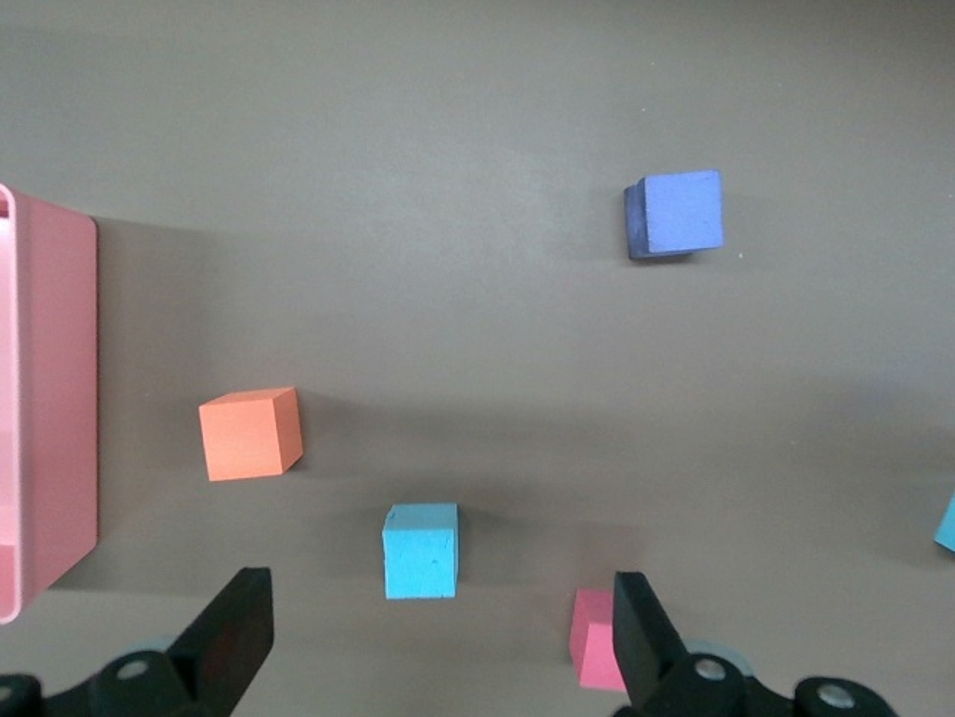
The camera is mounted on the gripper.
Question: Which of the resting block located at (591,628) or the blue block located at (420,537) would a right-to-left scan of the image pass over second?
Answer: The blue block.

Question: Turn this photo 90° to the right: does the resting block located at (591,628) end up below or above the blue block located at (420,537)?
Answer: Below.

